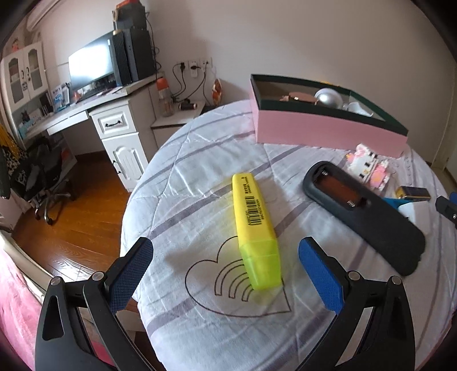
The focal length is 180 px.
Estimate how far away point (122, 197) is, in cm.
116.1
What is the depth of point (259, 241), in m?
0.106
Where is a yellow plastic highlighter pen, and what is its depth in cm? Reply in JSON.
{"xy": [257, 241], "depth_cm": 10.6}
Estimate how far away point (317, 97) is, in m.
0.219
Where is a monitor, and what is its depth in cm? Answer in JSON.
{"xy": [96, 66], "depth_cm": 80.7}
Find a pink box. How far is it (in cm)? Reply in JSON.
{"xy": [280, 123], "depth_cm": 20.0}
